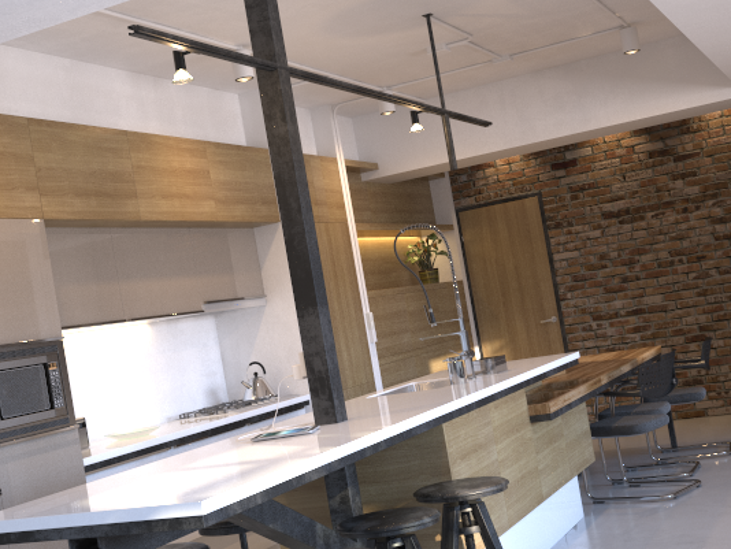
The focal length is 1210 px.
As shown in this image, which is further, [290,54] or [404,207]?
[404,207]

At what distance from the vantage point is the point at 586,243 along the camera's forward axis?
35.5ft

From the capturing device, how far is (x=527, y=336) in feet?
36.2

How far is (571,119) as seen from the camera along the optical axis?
29.7 feet

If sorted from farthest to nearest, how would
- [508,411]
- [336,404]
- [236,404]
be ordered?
[236,404]
[508,411]
[336,404]

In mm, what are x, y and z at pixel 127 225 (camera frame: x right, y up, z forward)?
(-1266, 264, 6398)

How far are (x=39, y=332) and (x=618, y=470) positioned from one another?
449 cm

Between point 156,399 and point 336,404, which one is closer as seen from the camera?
point 336,404

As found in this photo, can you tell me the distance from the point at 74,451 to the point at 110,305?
1.03 m

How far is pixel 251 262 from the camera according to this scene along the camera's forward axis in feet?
25.6

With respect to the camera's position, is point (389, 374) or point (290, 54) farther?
point (389, 374)

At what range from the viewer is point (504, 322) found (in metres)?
11.1

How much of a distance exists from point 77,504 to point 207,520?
0.53m

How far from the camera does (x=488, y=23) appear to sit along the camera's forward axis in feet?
23.8

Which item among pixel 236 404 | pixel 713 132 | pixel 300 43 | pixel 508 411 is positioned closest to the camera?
pixel 508 411

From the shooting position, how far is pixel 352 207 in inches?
370

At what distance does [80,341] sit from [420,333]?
385cm

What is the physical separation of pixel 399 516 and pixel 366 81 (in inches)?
187

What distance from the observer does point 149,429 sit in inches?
256

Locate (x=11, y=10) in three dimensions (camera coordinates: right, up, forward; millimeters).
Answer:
(-932, 698, 3146)

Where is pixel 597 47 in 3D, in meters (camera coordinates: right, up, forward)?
(1.58, 1.56, 8.62)

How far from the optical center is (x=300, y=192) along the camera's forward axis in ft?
15.7

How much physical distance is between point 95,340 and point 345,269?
242 cm
